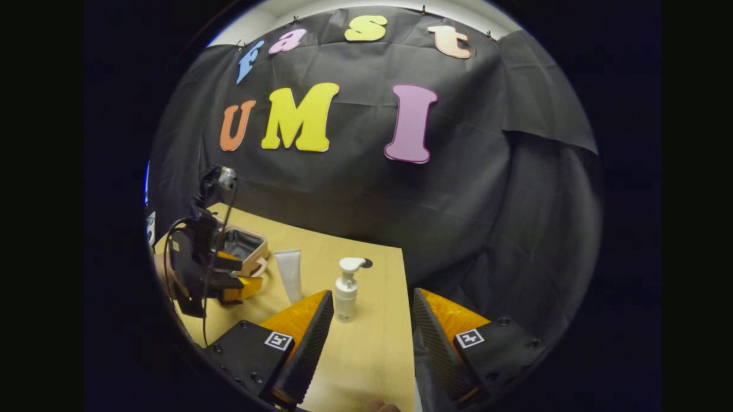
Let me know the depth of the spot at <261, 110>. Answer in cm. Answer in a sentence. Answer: Relative to the camera, the spot at <261, 110> sits at a depth of 73.7cm.
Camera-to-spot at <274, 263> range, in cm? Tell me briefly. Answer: From the lens, the spot at <274, 263> is about 59.1cm away.
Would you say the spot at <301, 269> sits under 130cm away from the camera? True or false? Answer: true
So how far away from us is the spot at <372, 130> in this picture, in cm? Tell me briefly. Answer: From the lens, the spot at <372, 130> is about 69.3cm away.
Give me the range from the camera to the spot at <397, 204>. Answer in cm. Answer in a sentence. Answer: The distance between the lens and the spot at <397, 204> is 76.6cm.
